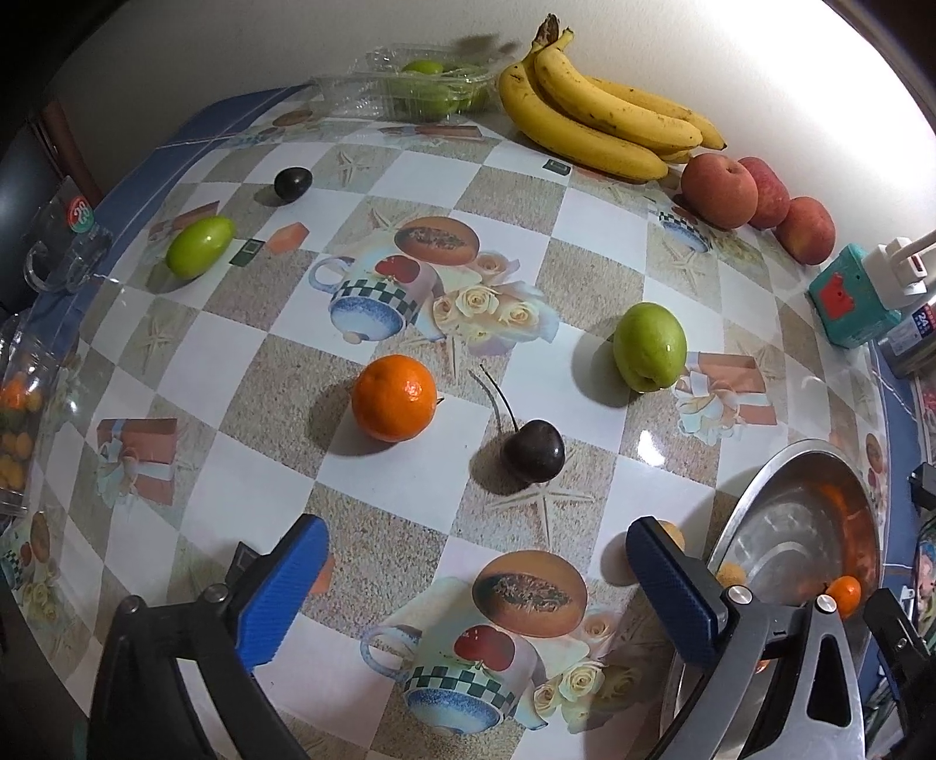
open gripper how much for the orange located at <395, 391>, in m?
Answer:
0.036 m
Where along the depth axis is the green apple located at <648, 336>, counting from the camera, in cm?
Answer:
15.3 cm
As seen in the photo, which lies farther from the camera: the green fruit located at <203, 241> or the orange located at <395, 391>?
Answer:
the green fruit
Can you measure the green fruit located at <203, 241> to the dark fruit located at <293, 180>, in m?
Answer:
0.079 m
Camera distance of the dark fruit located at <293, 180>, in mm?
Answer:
197 mm
